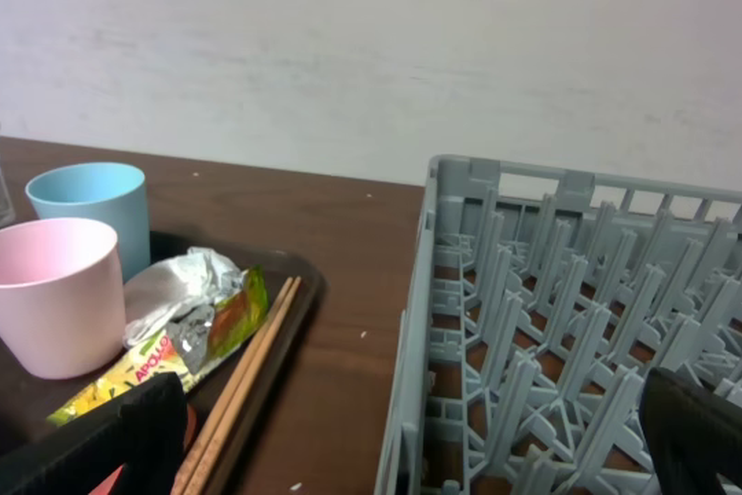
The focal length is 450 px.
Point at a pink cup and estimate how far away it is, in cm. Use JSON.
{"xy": [79, 311], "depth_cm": 24.9}
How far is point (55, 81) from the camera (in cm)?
57.3
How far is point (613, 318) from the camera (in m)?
0.374
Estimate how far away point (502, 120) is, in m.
0.566
